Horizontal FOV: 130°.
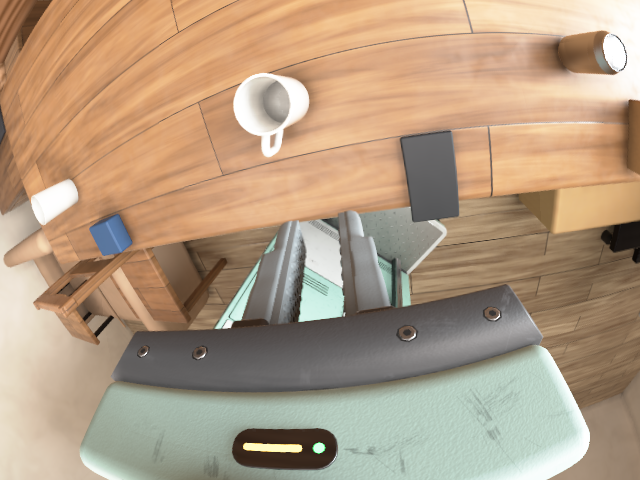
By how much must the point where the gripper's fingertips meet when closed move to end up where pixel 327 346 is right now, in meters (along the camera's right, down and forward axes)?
(0.001, 0.028, -0.094)

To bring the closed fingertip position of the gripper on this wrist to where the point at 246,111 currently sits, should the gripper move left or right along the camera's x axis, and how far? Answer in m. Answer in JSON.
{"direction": "left", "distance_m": 0.100}

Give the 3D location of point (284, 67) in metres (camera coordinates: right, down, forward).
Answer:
(-0.053, -0.255, 0.361)

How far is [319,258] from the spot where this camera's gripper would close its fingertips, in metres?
0.758

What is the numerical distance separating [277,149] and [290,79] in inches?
4.06

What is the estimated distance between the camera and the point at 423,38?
0.987 feet

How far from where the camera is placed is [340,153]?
1.358 feet

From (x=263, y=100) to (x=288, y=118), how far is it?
4.34 inches

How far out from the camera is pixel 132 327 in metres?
2.383

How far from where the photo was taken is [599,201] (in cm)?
64.9

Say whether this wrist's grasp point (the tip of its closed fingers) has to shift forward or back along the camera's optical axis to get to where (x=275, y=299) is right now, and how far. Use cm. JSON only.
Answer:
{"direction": "back", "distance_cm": 5.6}

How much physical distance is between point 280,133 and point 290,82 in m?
0.089

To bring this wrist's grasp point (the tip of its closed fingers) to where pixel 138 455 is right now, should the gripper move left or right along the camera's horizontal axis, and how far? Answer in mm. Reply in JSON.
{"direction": "left", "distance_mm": 38}

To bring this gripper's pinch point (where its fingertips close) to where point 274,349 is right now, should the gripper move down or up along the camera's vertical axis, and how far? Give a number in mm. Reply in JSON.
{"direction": "down", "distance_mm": 29}

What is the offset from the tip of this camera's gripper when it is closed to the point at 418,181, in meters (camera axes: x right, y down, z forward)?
(0.148, -0.084, 0.249)

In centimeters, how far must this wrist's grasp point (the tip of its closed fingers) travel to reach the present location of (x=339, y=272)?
76.6

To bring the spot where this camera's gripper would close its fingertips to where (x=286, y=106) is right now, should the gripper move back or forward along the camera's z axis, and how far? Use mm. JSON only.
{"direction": "forward", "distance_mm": 234}

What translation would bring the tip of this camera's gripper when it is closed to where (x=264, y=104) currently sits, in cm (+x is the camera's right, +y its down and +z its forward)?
(-8.6, -20.3, 23.8)

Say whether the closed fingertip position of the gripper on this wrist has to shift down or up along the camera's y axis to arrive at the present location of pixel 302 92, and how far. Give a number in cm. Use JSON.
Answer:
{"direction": "up", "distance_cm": 19.6}

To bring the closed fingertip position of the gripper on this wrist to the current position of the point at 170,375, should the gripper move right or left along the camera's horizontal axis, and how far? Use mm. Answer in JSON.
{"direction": "left", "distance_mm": 38}
